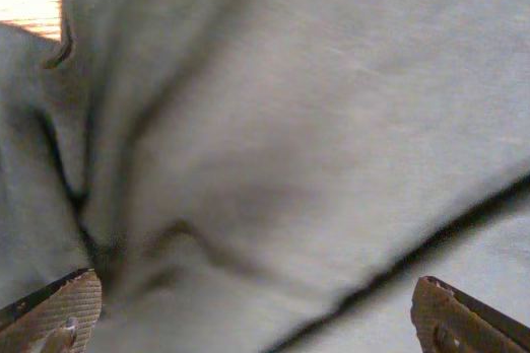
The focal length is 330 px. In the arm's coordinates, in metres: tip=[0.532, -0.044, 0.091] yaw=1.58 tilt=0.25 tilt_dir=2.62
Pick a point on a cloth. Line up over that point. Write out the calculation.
Cloth: at (230, 149)
Going straight down, the gripper lands at: (235, 190)
Offset right in the image ≈ -0.003 m
Offset up in the image ≈ 0.023 m
Image right, in the arm's axes = (cos(yaw), sin(yaw)) = (cos(1.58), sin(1.58)) = (-0.009, 1.000)
Image up, in the arm's axes = (-sin(yaw), cos(yaw)) = (-1.000, -0.009)
Move = offset right × image right + offset up × image up = -0.003 × (-0.009, 1.000) + 0.023 × (-1.000, -0.009) = (-0.023, -0.003) m
Target = tip + move = (0.532, -0.044) + (-0.023, -0.003) = (0.509, -0.047) m
Length of the move = √((-0.023)² + (-0.003)²) = 0.023 m
Lined up already (within 0.02 m)? 0.023 ≥ 0.02, so no
